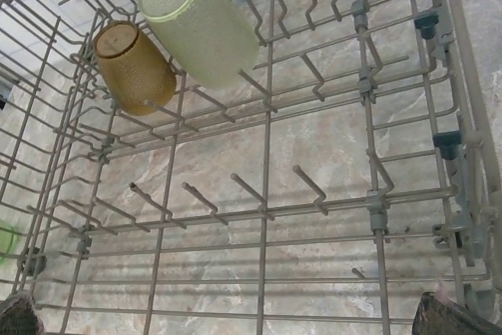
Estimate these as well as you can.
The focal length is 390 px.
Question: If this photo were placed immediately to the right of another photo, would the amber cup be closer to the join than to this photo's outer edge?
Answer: yes

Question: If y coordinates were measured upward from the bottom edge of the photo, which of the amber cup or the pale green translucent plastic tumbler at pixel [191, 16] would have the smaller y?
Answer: the amber cup

